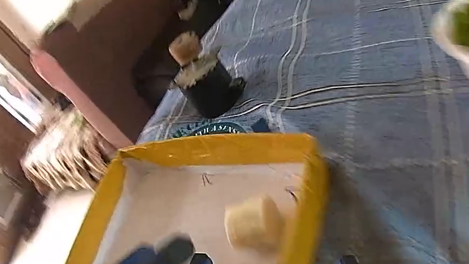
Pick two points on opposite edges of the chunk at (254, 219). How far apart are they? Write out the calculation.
Real size ≈ 3.8 cm
Opposite edges: (254, 197), (254, 251)
Size in the image = 251 − 197 = 54 px
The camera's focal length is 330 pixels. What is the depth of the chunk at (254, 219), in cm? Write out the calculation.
Distance = focal length × real size ÷ size in the image = 330 × 3.8 ÷ 54 = 23.2 cm
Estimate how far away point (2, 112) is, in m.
2.213
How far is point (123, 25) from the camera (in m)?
1.178
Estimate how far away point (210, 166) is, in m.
0.310
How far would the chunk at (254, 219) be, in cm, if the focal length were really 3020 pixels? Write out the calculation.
Distance = focal length × real size ÷ size in the image = 3020 × 3.8 ÷ 54 = 212.5 cm
